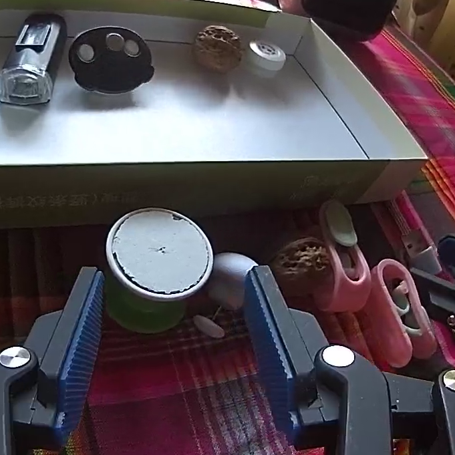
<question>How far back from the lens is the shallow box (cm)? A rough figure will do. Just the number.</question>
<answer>21</answer>
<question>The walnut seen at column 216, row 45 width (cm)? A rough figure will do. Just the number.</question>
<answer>3</answer>
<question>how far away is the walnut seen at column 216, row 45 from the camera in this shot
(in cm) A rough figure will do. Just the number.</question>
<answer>24</answer>
